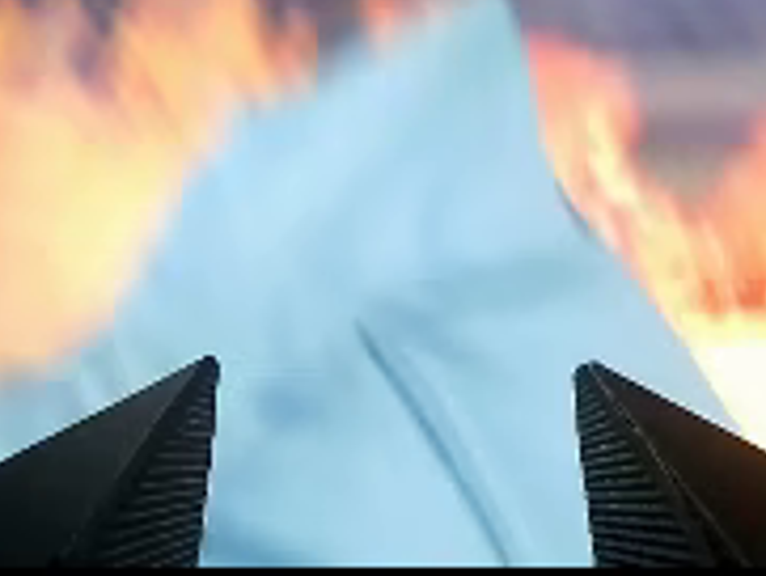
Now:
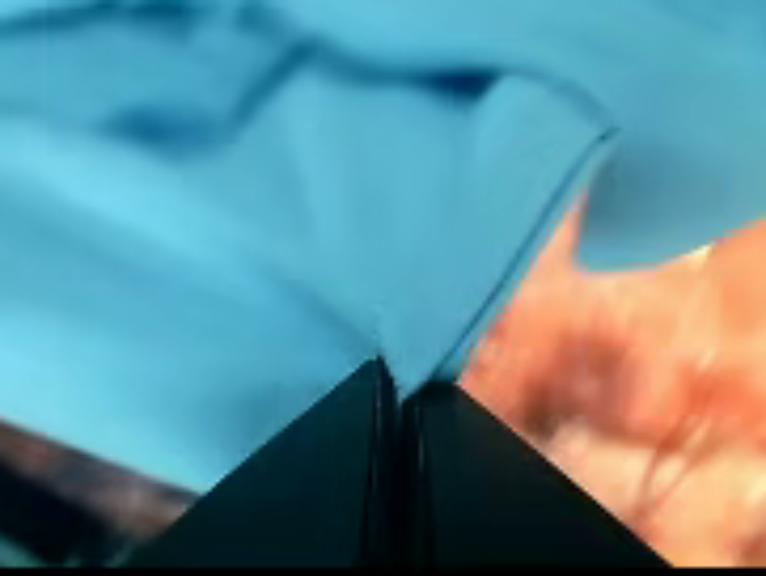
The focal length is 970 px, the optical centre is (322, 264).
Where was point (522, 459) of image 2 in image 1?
on the gripper
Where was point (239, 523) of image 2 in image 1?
on the gripper
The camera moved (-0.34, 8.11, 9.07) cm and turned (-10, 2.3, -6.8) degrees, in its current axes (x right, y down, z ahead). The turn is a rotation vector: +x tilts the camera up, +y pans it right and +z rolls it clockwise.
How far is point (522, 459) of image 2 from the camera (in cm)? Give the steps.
In image 1: it moves with the camera, so can't triangulate
Depth by eye: about 13.2 cm
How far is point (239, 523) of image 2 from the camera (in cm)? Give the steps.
In image 1: it moves with the camera, so can't triangulate
Depth by eye: about 11.2 cm
